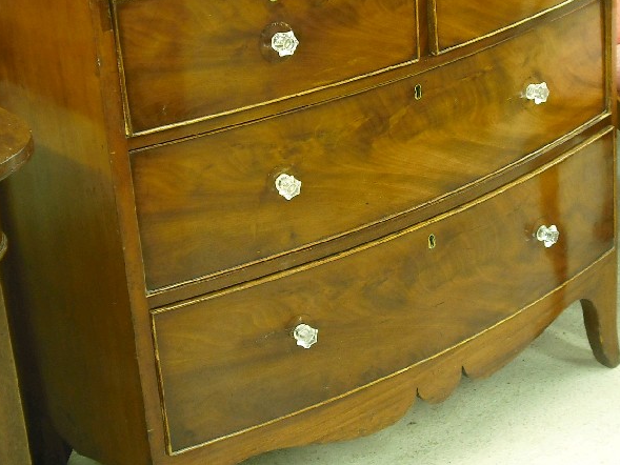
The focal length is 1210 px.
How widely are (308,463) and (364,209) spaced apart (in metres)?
0.60

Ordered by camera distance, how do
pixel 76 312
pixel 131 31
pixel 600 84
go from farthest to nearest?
pixel 600 84
pixel 76 312
pixel 131 31

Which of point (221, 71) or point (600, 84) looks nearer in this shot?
point (221, 71)

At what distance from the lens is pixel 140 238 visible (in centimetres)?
159

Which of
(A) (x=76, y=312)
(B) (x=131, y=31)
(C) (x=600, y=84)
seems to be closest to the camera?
(B) (x=131, y=31)

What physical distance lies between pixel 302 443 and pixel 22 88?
0.67 meters

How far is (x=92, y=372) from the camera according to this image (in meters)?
1.80

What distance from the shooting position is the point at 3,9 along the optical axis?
1.65 m

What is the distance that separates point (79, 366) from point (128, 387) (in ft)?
0.51

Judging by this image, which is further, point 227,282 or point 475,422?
point 475,422

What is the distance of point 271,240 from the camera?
1685 mm

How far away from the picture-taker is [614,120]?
85.4 inches

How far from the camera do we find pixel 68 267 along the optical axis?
1.75 meters

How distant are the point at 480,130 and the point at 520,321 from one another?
389 millimetres

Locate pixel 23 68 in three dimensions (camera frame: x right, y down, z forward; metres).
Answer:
(-0.40, -0.23, 1.66)

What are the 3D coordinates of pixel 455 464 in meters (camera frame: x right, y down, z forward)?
(0.25, 0.40, 2.11)

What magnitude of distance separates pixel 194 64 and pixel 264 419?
0.56 meters

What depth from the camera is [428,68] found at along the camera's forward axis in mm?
1764

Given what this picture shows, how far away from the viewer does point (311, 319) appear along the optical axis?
177 cm

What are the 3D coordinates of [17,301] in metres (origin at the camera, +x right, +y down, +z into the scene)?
(-0.47, 0.11, 1.92)

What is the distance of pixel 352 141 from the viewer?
171cm

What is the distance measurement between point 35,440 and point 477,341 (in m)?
0.77
